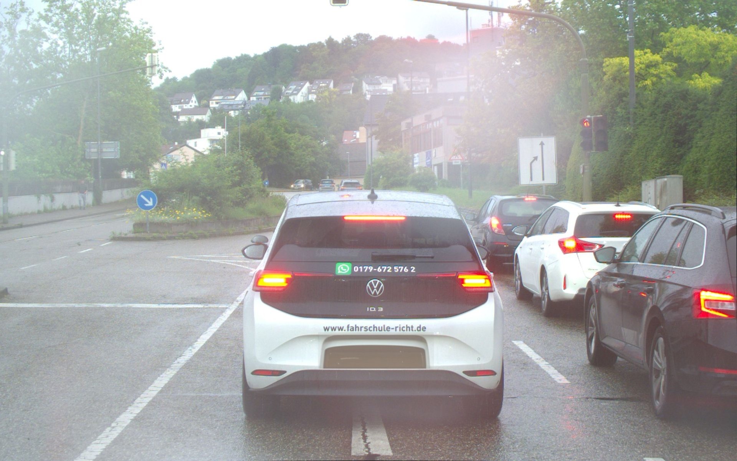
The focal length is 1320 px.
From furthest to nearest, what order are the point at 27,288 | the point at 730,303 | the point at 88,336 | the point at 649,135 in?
the point at 649,135 > the point at 27,288 > the point at 88,336 > the point at 730,303

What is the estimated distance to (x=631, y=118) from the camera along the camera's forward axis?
3543cm

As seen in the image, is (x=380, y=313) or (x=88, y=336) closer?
(x=380, y=313)

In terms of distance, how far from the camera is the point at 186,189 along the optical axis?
40.7m

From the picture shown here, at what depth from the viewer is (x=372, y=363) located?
8248mm

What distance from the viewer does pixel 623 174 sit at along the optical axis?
114 feet

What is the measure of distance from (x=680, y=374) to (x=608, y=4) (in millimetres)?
47630

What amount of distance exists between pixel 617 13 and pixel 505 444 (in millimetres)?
48918

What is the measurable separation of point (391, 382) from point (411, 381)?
0.43ft

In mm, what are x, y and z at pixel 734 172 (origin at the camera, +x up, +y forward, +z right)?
(1137, 28356, 7948)

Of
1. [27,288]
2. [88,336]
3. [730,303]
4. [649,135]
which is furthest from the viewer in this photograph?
[649,135]

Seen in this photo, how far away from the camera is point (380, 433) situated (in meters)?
8.39

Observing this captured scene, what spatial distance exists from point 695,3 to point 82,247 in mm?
33963

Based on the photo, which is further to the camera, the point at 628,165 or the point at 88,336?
the point at 628,165

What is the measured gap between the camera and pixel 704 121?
30.8m

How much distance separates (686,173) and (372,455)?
2450 centimetres

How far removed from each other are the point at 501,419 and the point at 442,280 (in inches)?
37.9

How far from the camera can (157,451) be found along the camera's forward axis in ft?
25.8

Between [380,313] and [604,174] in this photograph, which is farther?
[604,174]

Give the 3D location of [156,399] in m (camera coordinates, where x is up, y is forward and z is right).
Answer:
(-1.29, 9.88, -1.57)

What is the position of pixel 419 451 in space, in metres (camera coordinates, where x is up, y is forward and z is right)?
(-1.39, 8.19, 0.33)

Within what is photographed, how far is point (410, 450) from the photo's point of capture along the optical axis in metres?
8.19

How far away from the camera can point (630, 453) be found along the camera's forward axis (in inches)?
316
